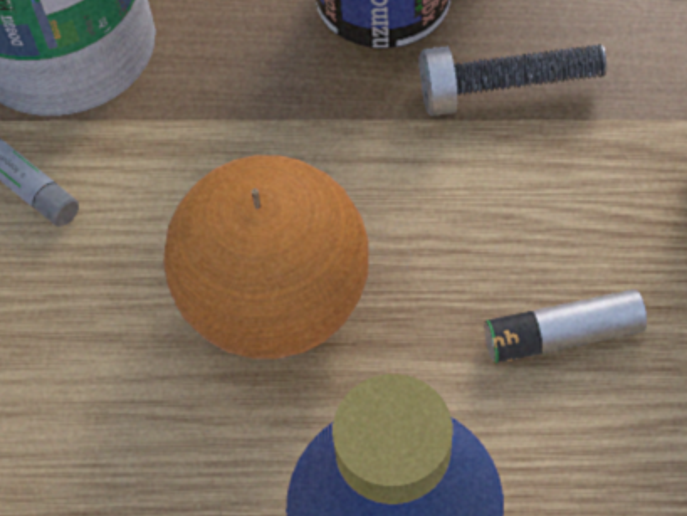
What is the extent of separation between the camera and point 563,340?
1.679 ft

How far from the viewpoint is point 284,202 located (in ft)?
1.572

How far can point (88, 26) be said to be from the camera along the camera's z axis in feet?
1.827

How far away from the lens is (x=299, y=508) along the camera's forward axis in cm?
35.6

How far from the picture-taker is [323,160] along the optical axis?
0.578m

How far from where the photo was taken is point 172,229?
19.48 inches

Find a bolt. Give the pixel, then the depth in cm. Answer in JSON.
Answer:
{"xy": [501, 73], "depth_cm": 57.3}

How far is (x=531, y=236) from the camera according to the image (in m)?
0.553

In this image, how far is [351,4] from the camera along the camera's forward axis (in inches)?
22.94

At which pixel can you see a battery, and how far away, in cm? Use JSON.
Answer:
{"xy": [565, 326], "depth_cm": 51.0}
